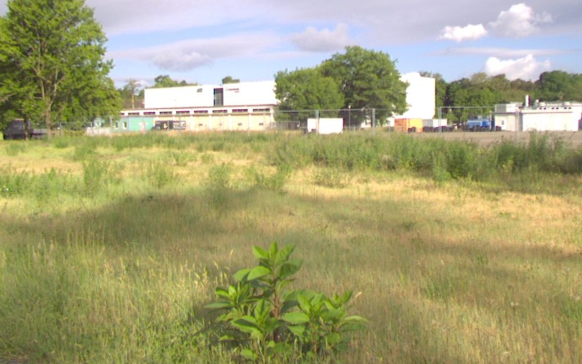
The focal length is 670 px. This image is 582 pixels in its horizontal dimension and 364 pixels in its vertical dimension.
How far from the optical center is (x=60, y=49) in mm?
42441

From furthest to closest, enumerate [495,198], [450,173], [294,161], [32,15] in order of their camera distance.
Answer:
1. [32,15]
2. [294,161]
3. [450,173]
4. [495,198]

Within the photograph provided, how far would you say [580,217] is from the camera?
10.1 metres

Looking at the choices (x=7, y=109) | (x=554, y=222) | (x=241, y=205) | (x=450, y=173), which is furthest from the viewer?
(x=7, y=109)

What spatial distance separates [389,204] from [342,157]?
6.22 m

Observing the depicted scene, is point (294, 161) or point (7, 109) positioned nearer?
point (294, 161)

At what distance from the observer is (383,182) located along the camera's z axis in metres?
16.0

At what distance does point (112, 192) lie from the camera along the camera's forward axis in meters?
12.7

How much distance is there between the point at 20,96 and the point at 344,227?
130 feet

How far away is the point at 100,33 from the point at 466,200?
38.0 metres

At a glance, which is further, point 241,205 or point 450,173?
point 450,173

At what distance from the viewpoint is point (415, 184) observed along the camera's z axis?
50.1 feet

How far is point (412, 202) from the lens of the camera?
12.5m

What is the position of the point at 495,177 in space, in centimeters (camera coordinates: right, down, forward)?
(448, -10, 1498)

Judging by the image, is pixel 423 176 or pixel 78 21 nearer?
pixel 423 176

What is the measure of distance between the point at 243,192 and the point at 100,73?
118 ft

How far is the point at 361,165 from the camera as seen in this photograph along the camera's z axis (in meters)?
16.9

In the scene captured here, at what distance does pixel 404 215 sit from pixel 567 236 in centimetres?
250

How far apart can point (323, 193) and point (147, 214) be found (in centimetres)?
499

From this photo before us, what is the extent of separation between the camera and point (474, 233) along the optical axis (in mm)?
9194

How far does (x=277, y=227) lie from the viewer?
9.71 meters

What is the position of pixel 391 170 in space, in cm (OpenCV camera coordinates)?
(258, -31, 1734)

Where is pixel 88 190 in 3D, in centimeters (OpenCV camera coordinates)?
(-389, 16, 1276)
